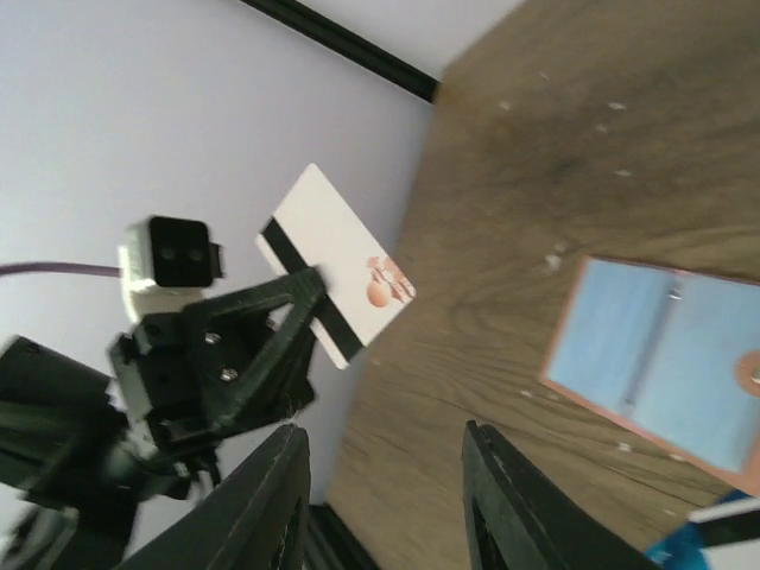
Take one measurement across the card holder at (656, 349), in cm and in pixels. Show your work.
True span ~ 10.2 cm
Opposite edges: (648, 437), (708, 275)
Span in pixels = sqrt((708 - 648)**2 + (437 - 275)**2) = 173 px
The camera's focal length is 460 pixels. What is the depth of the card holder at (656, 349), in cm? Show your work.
Depth = focal length * true span / span in pixels = 460 * 10.2 / 173 = 27.1 cm
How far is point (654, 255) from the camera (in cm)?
31.0
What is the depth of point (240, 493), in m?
0.064
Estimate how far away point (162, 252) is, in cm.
25.6
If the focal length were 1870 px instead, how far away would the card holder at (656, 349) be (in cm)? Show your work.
Depth = focal length * true span / span in pixels = 1870 * 10.2 / 173 = 110.3 cm
